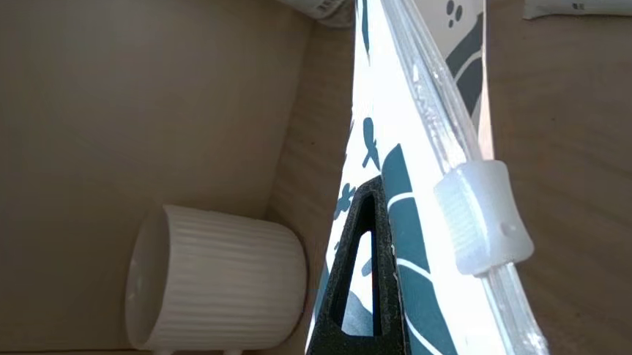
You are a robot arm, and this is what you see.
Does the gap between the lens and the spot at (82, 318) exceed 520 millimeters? no
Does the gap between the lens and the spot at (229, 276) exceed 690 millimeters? no
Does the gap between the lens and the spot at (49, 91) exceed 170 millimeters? yes
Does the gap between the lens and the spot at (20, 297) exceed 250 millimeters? yes
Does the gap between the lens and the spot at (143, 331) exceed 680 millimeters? no
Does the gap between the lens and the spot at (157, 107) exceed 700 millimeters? no
